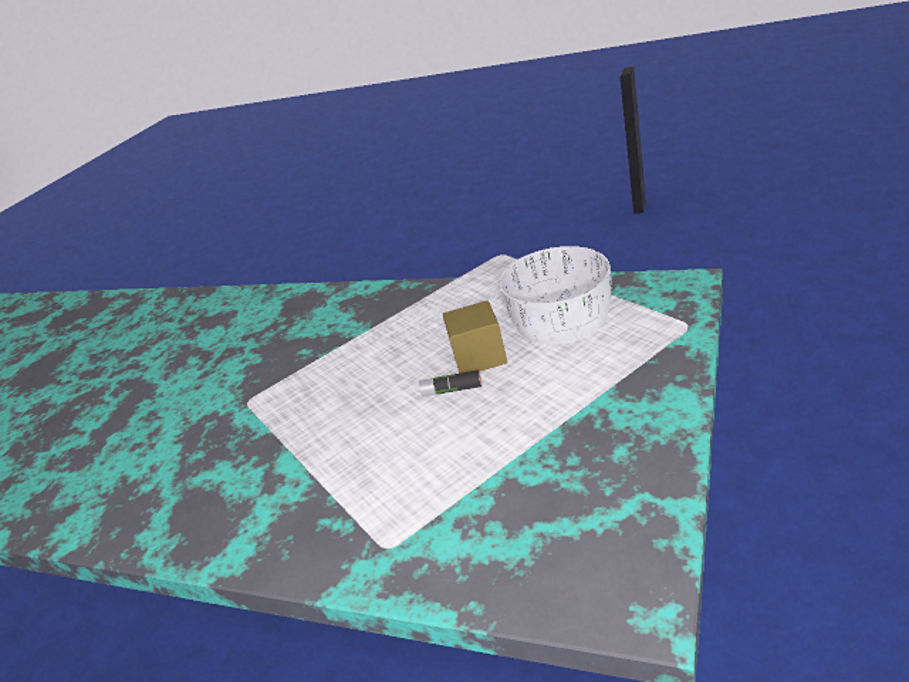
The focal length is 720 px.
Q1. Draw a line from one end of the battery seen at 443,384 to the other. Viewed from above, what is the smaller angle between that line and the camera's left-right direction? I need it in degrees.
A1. Approximately 1°

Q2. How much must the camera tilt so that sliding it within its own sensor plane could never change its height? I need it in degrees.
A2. Approximately 57°

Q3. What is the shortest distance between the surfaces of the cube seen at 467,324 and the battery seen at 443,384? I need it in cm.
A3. Approximately 1 cm

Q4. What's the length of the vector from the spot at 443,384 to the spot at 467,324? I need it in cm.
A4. Approximately 7 cm

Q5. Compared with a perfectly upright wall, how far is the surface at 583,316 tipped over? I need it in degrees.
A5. Approximately 7°

